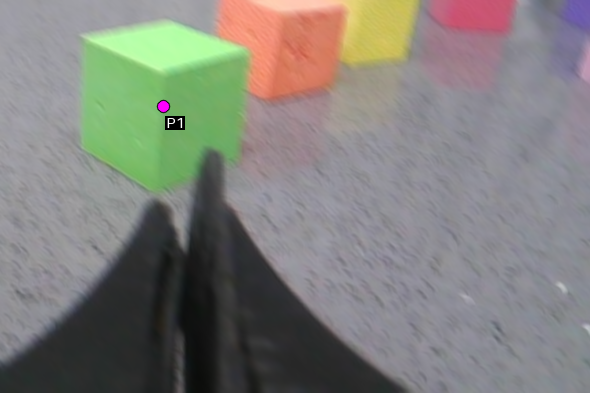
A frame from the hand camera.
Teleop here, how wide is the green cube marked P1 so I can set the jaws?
0.083m
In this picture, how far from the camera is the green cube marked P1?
0.304m
